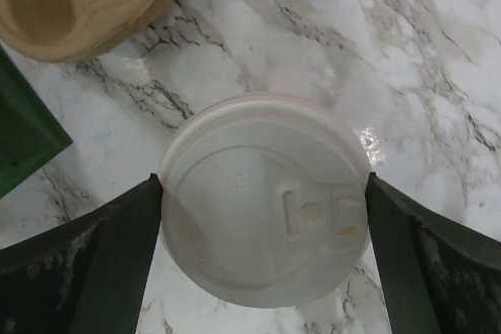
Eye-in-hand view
Question: From the white-lidded grey paper cup seen at column 257, row 198, how far is the marble desk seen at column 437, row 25? Report lengths in inches. No need to be exact.
Answer: 7 inches.

Question: Of the marble desk and the white-lidded grey paper cup, which is a longer way from the camera?
Answer: The marble desk.

Question: How far should the jaws open to grab the white-lidded grey paper cup? Report lengths in inches. No need to be exact.
Answer: 3 inches.

